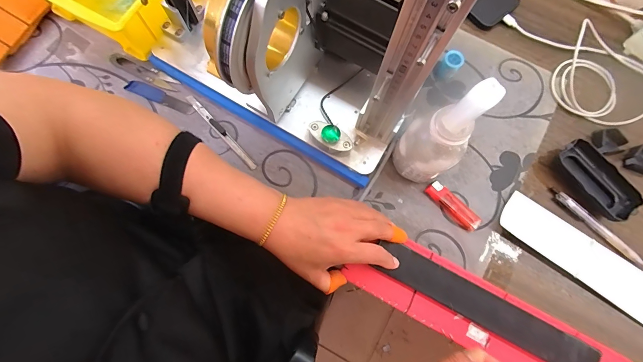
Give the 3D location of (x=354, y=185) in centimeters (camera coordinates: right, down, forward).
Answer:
(4.4, 0.6, 41.5)

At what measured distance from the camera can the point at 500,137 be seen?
0.44 meters

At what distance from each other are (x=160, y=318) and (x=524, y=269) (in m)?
0.41

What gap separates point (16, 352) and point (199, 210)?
16.7 centimetres

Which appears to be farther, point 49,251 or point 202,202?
point 202,202

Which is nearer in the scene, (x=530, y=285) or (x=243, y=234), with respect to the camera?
(x=243, y=234)

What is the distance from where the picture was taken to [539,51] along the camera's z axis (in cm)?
47.1

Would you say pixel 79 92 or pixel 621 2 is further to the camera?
pixel 621 2

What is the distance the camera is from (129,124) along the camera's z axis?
0.954ft

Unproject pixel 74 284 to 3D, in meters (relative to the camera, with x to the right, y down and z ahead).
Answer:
(-0.155, 0.065, 0.194)

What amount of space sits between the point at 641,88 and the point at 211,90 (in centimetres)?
62.2

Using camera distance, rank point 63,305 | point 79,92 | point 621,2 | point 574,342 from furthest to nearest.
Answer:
point 621,2
point 574,342
point 79,92
point 63,305

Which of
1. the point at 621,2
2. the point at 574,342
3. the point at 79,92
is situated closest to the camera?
the point at 79,92

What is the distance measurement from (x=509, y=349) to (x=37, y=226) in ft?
1.52

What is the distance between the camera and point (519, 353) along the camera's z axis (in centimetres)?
35.8

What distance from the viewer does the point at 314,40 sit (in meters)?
0.37

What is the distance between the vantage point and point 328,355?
3.081 ft

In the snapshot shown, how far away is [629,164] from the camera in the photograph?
427 mm

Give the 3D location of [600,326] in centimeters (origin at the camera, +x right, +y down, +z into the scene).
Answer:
(34.2, 17.8, 37.9)

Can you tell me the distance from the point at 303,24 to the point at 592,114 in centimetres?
43.5

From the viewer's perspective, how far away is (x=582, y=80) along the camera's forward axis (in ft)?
1.50

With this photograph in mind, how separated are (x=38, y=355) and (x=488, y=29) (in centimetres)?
61.7

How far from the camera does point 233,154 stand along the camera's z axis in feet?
1.40
